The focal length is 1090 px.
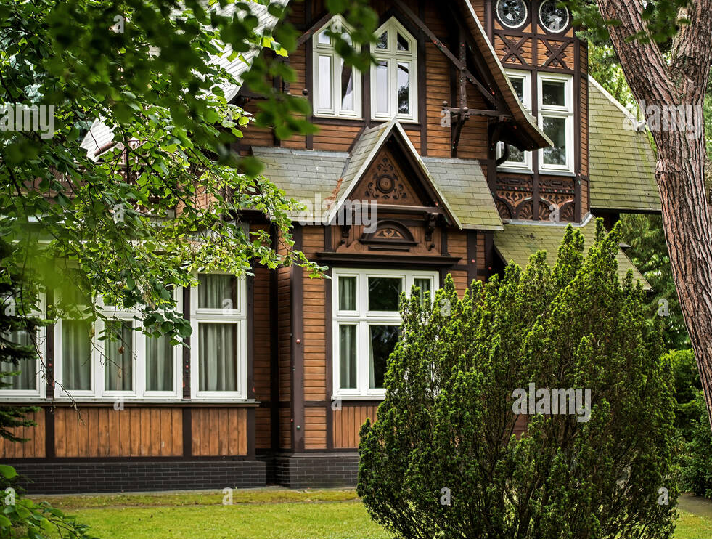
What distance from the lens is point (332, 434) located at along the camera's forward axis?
1752 centimetres

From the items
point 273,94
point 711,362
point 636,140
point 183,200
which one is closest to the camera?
point 273,94

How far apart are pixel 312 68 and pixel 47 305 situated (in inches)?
529

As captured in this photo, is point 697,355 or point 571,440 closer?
point 571,440

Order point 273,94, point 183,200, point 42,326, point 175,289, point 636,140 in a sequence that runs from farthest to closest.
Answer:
point 636,140
point 175,289
point 42,326
point 183,200
point 273,94

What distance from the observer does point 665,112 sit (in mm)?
10853

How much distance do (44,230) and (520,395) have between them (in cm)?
436

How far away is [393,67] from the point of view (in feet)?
62.6

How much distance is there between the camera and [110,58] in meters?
4.04

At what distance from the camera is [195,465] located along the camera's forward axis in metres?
16.8

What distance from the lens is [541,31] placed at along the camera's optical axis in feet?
70.6

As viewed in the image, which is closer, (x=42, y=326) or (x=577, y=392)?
(x=577, y=392)

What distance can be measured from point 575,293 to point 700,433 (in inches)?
307

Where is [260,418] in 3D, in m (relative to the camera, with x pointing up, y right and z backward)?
(-2.49, -1.59, -18.19)

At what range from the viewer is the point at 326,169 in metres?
18.1

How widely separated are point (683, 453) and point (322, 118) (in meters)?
7.98

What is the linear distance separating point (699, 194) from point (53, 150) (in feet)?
22.9

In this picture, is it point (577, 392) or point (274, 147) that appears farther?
point (274, 147)

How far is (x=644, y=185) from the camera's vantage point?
23.0 m

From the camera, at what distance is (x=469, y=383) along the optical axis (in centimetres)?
914

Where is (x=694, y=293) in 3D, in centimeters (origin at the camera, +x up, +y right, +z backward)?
(-23, 334, -1082)

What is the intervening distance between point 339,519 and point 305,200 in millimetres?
5768

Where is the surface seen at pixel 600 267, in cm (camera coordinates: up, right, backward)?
(2, 212, -946)
